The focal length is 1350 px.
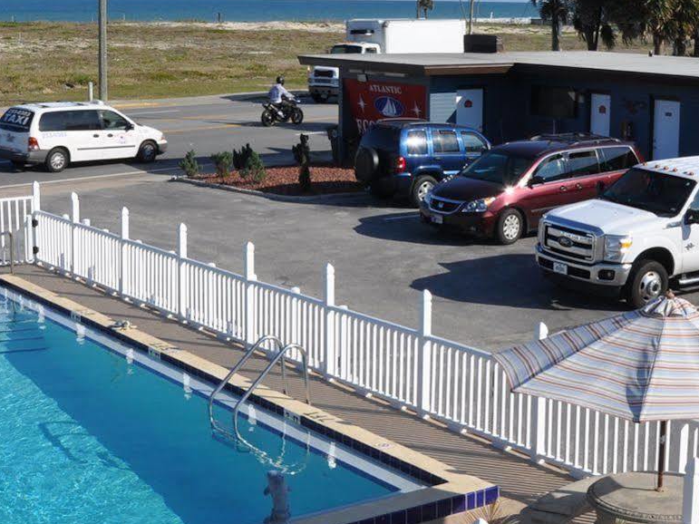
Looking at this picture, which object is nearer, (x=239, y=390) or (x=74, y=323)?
(x=239, y=390)

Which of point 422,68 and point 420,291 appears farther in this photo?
point 422,68

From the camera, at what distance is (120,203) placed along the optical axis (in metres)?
28.9

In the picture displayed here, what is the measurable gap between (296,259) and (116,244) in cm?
421

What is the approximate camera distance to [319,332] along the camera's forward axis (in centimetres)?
1479

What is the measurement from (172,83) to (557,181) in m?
40.4

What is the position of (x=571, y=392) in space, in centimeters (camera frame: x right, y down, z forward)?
(149, 88, 896)

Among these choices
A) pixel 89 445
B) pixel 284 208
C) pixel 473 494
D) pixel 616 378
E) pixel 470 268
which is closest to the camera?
pixel 616 378

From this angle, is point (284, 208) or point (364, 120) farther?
point (364, 120)

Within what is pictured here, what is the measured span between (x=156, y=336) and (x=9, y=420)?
241 cm

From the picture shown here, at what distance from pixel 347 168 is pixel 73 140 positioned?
23.2 ft

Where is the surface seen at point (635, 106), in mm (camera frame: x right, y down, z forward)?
(6570, -3570, 30369)

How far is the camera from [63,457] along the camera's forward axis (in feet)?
45.5

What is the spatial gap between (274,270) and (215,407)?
7647mm

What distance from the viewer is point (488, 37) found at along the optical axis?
36077 millimetres

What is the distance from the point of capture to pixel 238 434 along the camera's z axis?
542 inches

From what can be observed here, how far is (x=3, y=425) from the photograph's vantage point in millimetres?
14922

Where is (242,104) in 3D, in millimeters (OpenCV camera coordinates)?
(-4078, -6079, 52511)

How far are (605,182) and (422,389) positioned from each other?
1267 centimetres

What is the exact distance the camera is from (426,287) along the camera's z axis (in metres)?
20.8

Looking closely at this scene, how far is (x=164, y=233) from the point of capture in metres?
25.4

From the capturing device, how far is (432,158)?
28361 mm

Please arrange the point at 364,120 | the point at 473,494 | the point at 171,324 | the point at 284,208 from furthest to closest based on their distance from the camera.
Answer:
the point at 364,120 → the point at 284,208 → the point at 171,324 → the point at 473,494
